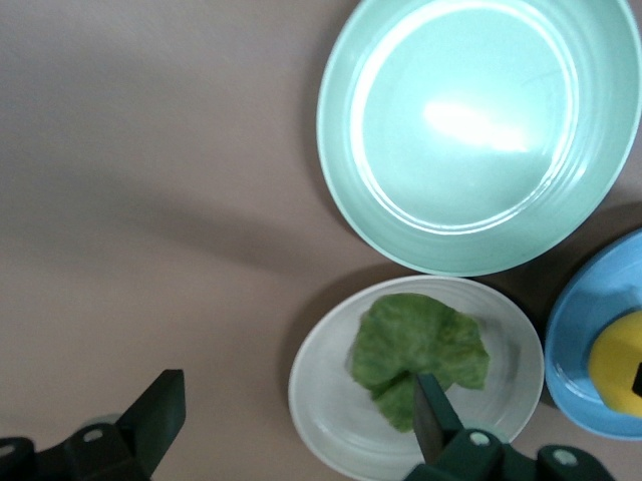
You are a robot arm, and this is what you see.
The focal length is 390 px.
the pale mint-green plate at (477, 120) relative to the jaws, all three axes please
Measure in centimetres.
right by 11.1, then up by 13.5, then forward by 10.2

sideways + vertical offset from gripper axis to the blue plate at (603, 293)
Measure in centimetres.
right by 22.5, then up by 1.3

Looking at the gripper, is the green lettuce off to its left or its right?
right

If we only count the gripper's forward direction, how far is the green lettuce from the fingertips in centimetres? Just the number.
11.9

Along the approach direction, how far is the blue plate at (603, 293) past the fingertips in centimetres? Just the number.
13.4

